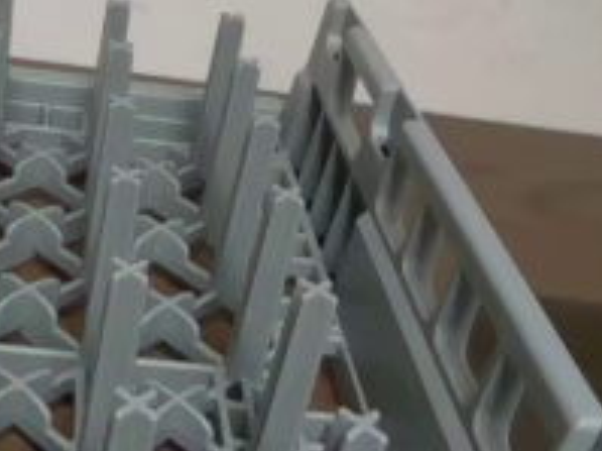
Operator: How far from pixel (x=343, y=77) is pixel (x=536, y=13)?
(1) 3.7 cm
(2) 12.5 cm
(3) 22.8 cm
(4) 6.8 cm
Robot: 3
Operator: Can you tell how far pixel (x=316, y=177) is from the camera?
(1) 68.7 cm
(2) 149.9 cm
(3) 46.5 cm
(4) 101.5 cm
Robot: 3
Operator: Please estimate how far pixel (x=316, y=177) lies from pixel (x=473, y=385).
(1) 18.0 cm
(2) 25.6 cm
Robot: 1
Operator: I wonder if pixel (x=555, y=379) is further away from the camera than pixel (x=473, y=385).
(1) Yes
(2) No
Robot: 2
Operator: Is pixel (x=343, y=77) or pixel (x=249, y=204) the nearer one?
(1) pixel (x=249, y=204)
(2) pixel (x=343, y=77)
Robot: 1
Operator: Who is nearer to the camera, pixel (x=536, y=13) or pixel (x=543, y=264)?
(1) pixel (x=536, y=13)
(2) pixel (x=543, y=264)
Robot: 2
Operator: I need the actual distance from pixel (x=555, y=379) to pixel (x=543, y=264), not the on-screen one.
(1) 8.4 cm
(2) 14.9 cm
(3) 26.6 cm
(4) 4.7 cm
Robot: 3
